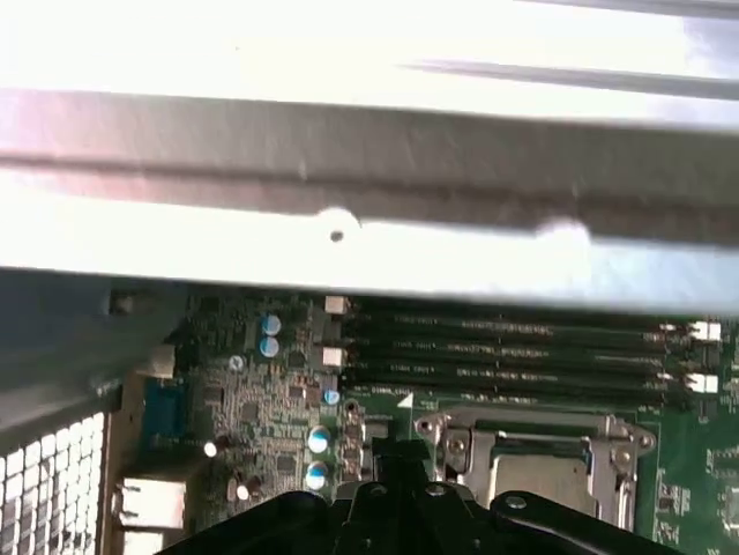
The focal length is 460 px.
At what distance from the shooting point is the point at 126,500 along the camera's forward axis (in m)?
0.16

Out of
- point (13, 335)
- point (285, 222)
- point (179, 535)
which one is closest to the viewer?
point (285, 222)

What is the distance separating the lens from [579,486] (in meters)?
0.19

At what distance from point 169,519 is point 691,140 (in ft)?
0.61

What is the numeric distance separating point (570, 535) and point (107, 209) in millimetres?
99

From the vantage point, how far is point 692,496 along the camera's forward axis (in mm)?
194

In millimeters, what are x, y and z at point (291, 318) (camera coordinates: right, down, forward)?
(-33, 15, 195)

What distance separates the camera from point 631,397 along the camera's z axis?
193 millimetres

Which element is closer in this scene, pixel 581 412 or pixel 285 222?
pixel 285 222

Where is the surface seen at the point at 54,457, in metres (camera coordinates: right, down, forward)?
(-0.092, 0.051, 0.132)

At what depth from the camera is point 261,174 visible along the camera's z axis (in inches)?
1.80

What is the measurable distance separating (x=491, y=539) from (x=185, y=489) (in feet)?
0.41

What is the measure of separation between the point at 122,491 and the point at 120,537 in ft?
0.06

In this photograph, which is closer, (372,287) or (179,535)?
(372,287)

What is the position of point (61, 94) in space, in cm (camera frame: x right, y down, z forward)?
(-3.1, -1.9, 4.6)

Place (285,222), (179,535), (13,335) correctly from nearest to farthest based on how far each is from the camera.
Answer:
(285,222) < (13,335) < (179,535)

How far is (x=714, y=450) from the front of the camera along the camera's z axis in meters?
0.20

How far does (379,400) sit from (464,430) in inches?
1.48

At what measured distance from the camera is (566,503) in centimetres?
18.5

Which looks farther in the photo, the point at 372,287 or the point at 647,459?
the point at 647,459

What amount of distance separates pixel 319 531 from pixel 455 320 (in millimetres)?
116

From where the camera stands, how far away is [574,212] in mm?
46

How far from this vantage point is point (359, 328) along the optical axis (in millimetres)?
193
